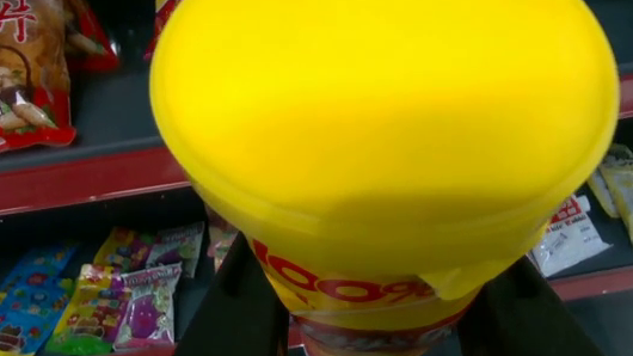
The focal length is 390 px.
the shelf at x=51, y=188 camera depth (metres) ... 0.377
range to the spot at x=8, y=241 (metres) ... 0.888
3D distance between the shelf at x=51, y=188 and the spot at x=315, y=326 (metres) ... 0.389
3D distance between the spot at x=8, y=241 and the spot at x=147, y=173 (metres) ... 0.753
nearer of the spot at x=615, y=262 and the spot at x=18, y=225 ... spot at x=615, y=262
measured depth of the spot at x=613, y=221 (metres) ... 0.709
